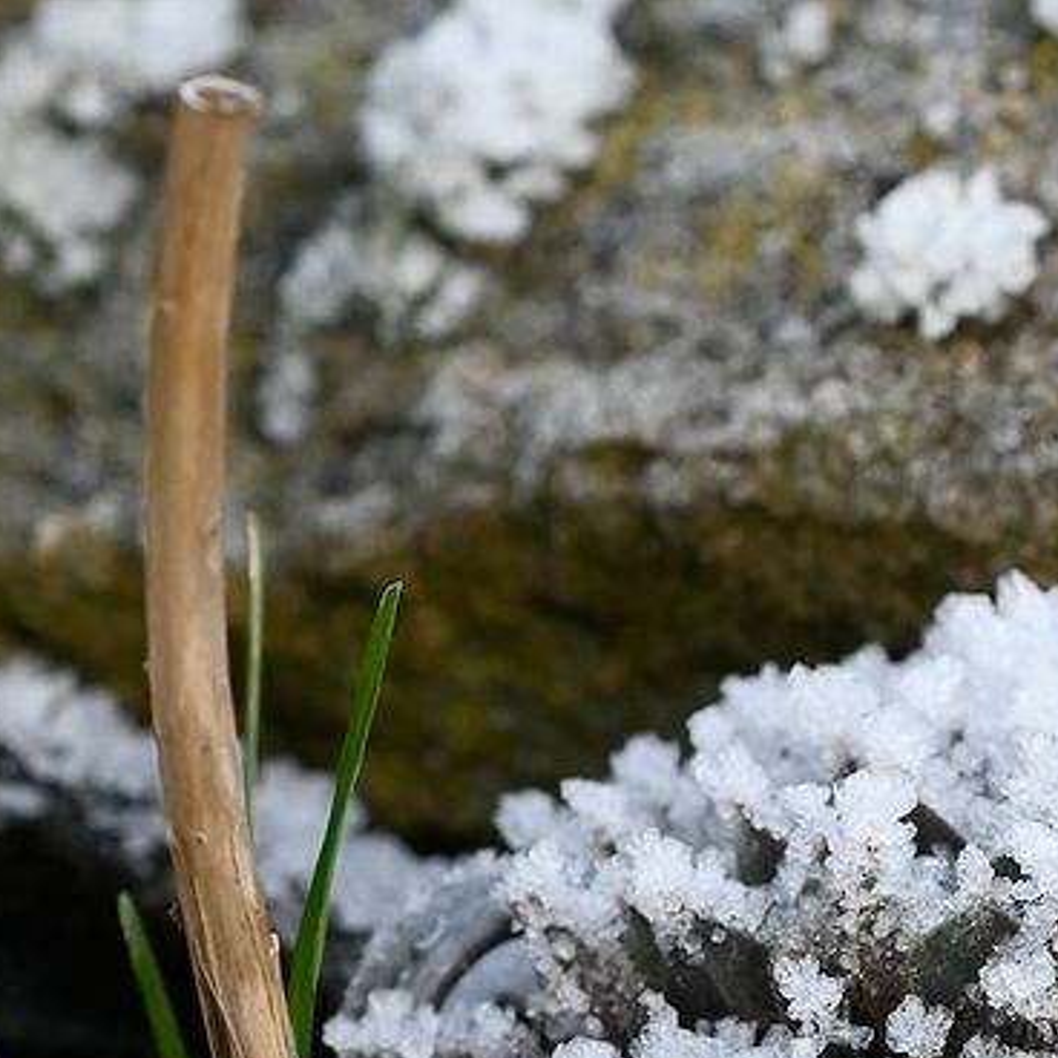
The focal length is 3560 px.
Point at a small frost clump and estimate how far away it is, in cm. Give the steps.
Position in the image: (944, 251)
Edge pixels: (846, 288), (1045, 217)
Apparent span = √((1045 - 846)² + (288 - 217)²) = 211 px
Real span ≈ 1.5 cm
Distance from the camera = focal length · real span / apparent span = 3560 · 1.5 / 211 = 25.3 cm
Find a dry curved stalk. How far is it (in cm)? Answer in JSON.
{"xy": [205, 746], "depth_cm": 18.8}
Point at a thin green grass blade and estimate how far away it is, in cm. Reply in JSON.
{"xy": [334, 826], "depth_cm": 21.4}
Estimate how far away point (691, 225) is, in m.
0.272
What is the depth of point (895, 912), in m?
0.214
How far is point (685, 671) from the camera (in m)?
0.270
